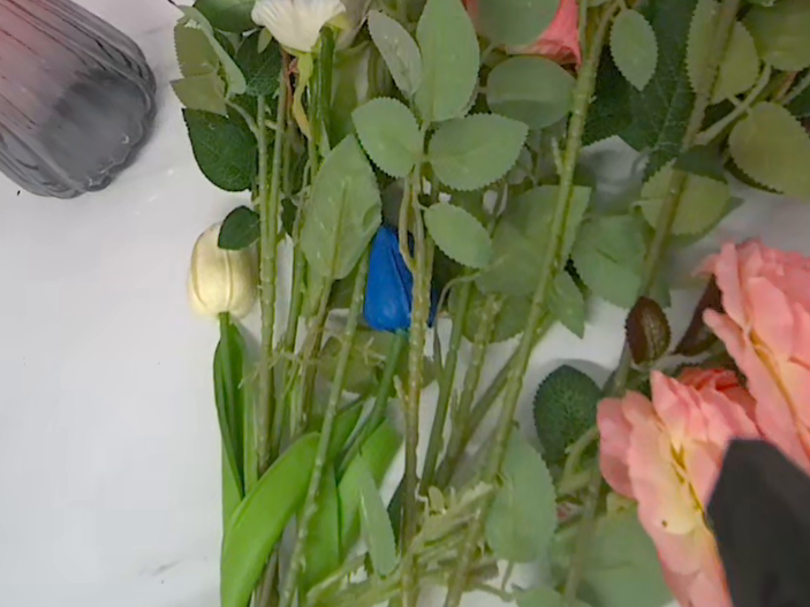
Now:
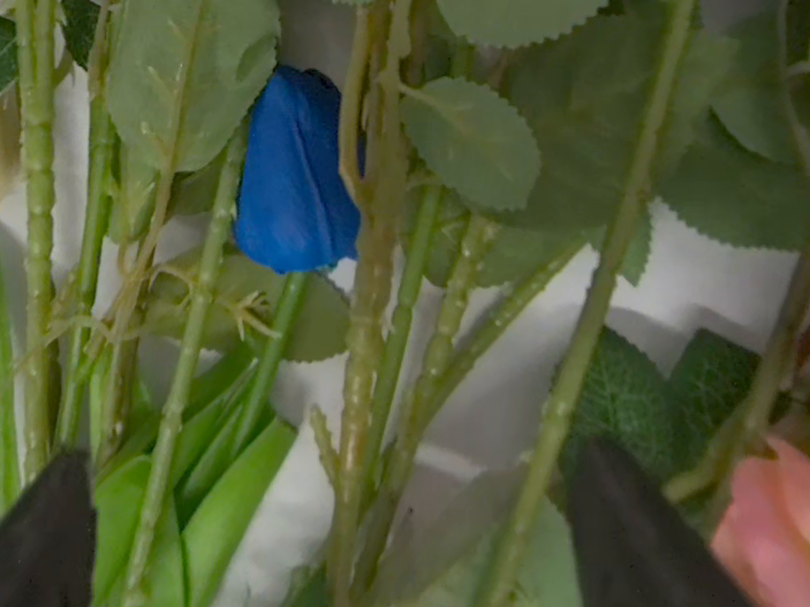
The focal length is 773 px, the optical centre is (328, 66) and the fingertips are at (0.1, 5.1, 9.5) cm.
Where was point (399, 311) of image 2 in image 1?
[449, 352]
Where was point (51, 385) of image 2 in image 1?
[270, 394]
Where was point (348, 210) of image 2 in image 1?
[416, 290]
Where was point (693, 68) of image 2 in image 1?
[573, 204]
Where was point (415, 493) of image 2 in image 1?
[468, 468]
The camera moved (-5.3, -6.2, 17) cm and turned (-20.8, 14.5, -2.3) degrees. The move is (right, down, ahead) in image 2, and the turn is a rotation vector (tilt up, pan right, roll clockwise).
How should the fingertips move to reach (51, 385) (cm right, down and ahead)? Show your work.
In image 1: (270, 394)
Lens distortion: small
Corrected for the turn = (270, 394) rotated by (20.8, -14.5, 2.3) degrees = (69, 97)
Disparity in y = 97 - 385 = -288 px
Pixels from centre = 97 - 66 = 31 px
Depth = (focal length * move down - pixels from centre * move ahead) / disparity = (773 * (-6.2) - 31 * 17) / (-288) = (-4792.6 - 527) / (-288) = -5319.6 / (-288) = 18.5 cm
Right of the camera: about -6.6 cm
Down from the camera: about 7.1 cm
Offset = (right, down, depth) - fingertips = (-6.6, 7.1, 18.5) - (0.1, 5.1, 9.5) = (-6.7, 2.0, 9.0) cm
If I closed now, would that point be between the fingertips? no
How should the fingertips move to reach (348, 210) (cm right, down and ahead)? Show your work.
In image 1: (416, 290)
Lens distortion: small, but non-square pixels can throw off triangulation
Depth by eye: about 16.4 cm
Right of the camera: about 0.4 cm
Down from the camera: about 2.8 cm
Offset = (right, down, depth) - fingertips = (0.4, 2.8, 16.4) - (0.1, 5.1, 9.5) = (0.3, -2.3, 6.9) cm
If I closed now, would that point be between the fingertips? no
